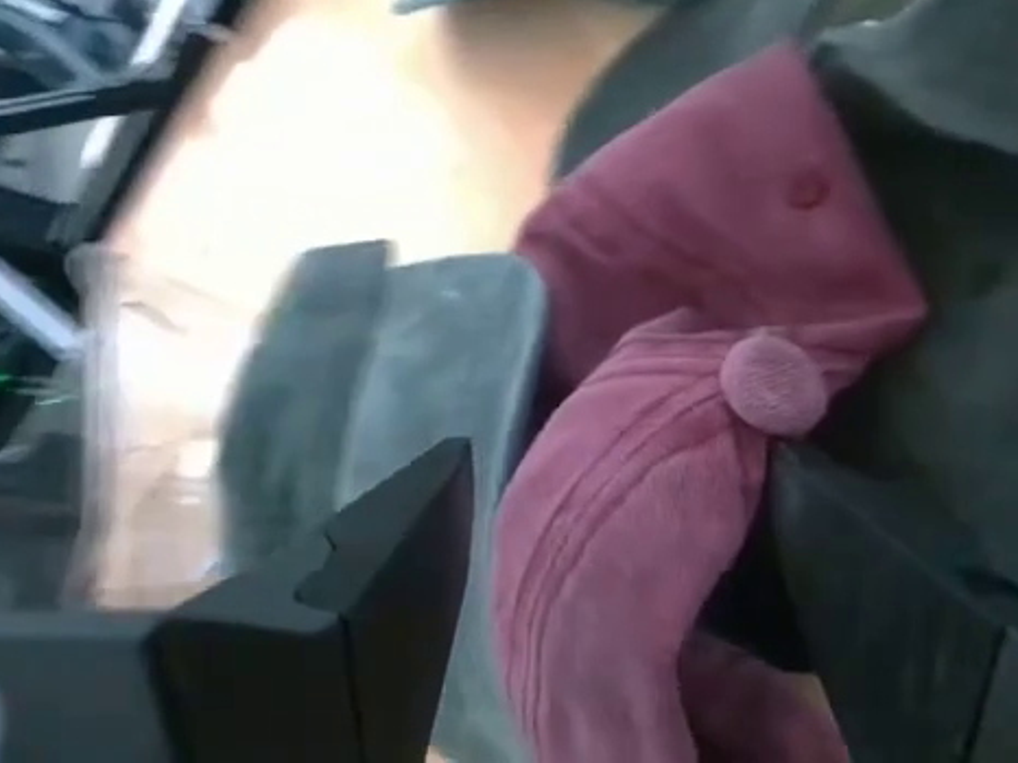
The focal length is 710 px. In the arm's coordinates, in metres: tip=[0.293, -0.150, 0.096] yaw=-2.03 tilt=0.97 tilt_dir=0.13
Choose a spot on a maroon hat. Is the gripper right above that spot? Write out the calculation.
Maroon hat: at (660, 414)
Going straight down, the gripper lands at: (618, 488)
Offset right in the picture ≈ 0.005 m
Offset up in the picture ≈ 0.012 m
Picture right, in the arm's axes = (cos(yaw), sin(yaw)) = (cos(-2.03), sin(-2.03)) = (-0.443, -0.896)
Picture up, in the arm's axes = (-sin(yaw), cos(yaw)) = (0.896, -0.443)
Move = offset right × picture right + offset up × picture up = 0.005 × (-0.443, -0.896) + 0.012 × (0.896, -0.443) = (0.009, -0.010) m
Target = tip + move = (0.293, -0.150) + (0.009, -0.010) = (0.302, -0.160) m
Length of the move = √(0.009² + (-0.010)²) = 0.013 m
Lined up (within 0.02 m)? 0.013 < 0.02, so yes
